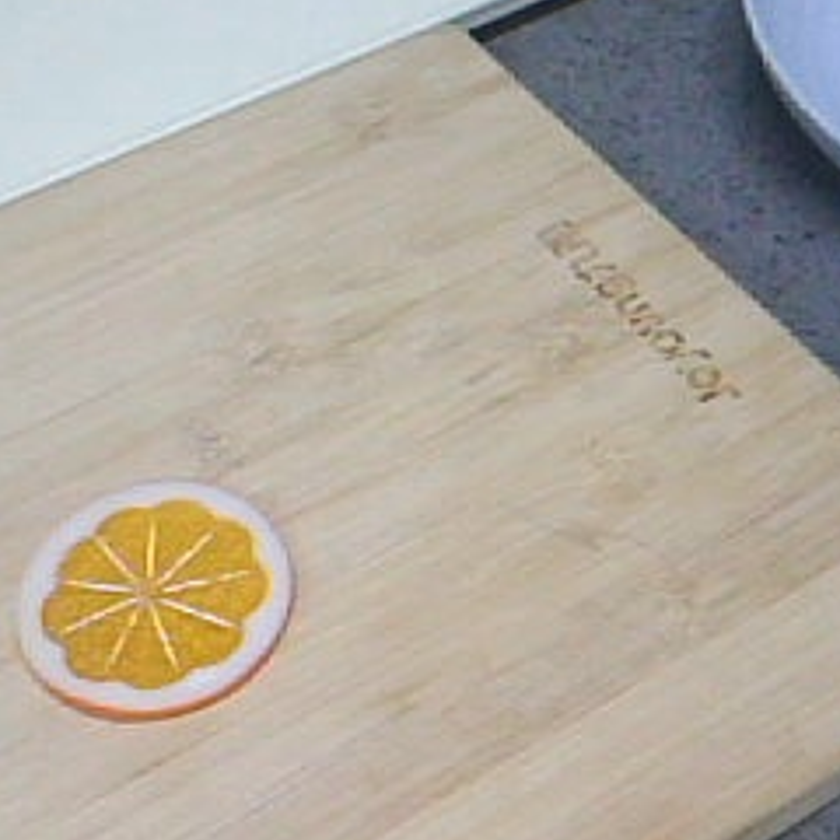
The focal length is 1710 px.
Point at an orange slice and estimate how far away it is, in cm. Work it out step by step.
Location: (155, 596)
Endpoints: (21, 645), (283, 558)
Span in pixels = sqrt((283 - 21)^2 + (645 - 558)^2) = 276 px
Actual span: about 5.6 cm
Distance from the camera = focal length * actual span / span in pixels = 1710 * 5.6 / 276 = 34.7 cm
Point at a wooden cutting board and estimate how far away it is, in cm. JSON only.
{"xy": [638, 589], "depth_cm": 35.6}
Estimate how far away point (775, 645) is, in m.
0.35
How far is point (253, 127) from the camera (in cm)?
45.5
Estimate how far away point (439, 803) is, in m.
0.33
